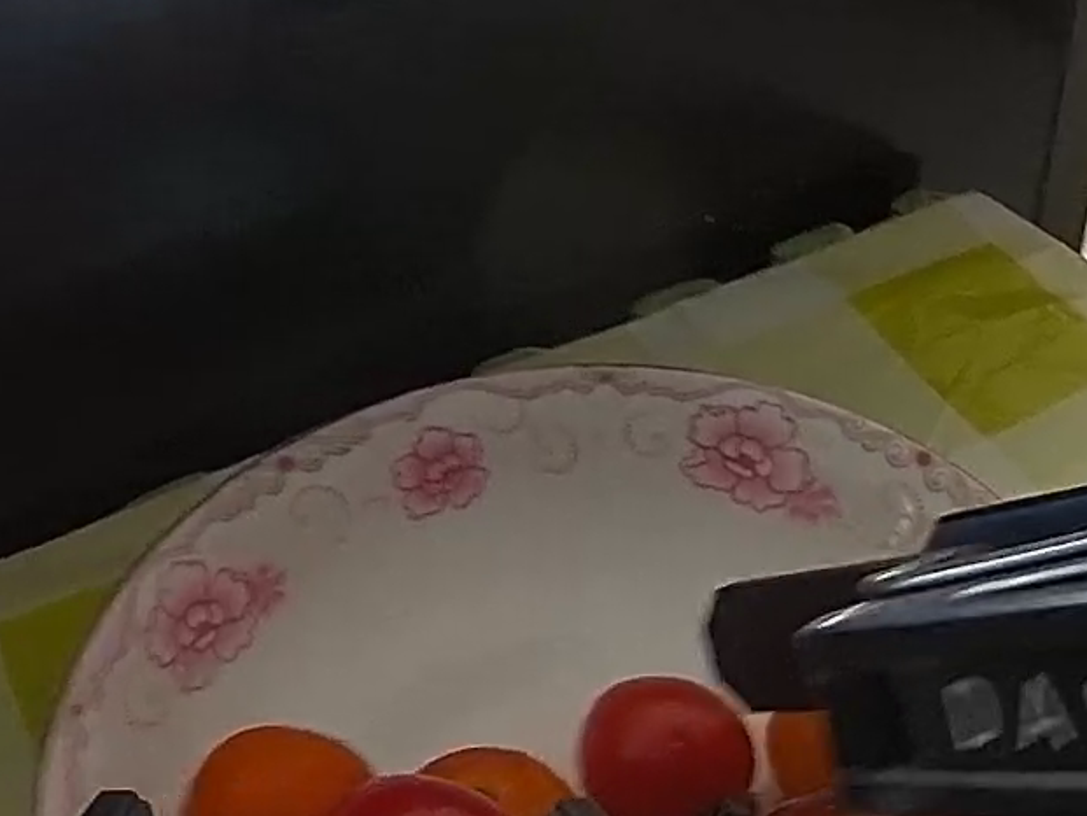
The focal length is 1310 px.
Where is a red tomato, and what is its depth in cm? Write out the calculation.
Pixel: (666, 745)
Edges: (580, 768), (755, 768)
Apparent size = 755 - 580 = 175 px
True size ~ 2.8 cm
Depth = focal length * true size / apparent size = 1310 * 2.8 / 175 = 21.0 cm
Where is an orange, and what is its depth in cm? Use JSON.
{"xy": [266, 792], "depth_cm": 19.1}
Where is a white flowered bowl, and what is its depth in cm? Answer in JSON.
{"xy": [441, 569], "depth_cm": 25.6}
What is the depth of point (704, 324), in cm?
31.5
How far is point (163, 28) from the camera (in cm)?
22.6
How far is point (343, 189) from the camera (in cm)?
26.9
